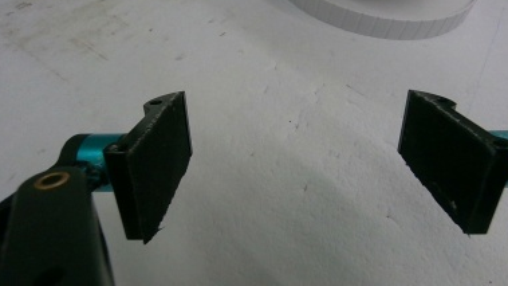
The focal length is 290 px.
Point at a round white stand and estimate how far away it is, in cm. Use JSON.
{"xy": [390, 20], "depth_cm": 18.7}
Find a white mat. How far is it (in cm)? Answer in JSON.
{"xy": [270, 231], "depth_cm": 11.6}
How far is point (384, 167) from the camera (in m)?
0.138
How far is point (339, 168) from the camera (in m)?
0.135
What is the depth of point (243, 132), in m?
0.142
